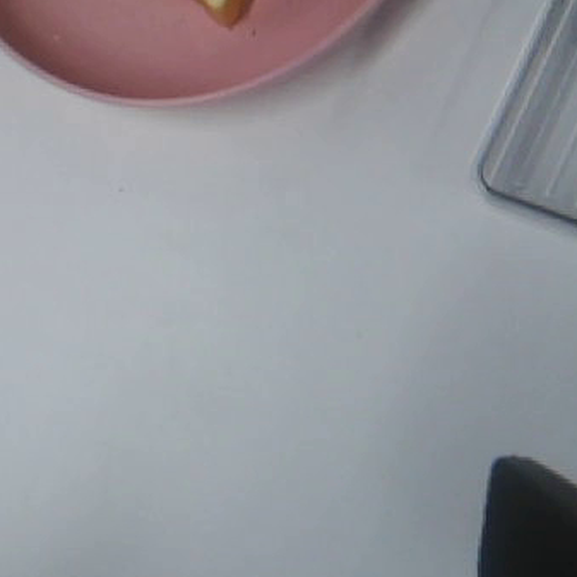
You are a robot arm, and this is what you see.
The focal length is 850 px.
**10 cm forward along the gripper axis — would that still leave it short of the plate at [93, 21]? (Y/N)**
Y.

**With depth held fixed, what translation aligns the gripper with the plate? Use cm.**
3.4 to the left / 5.8 up

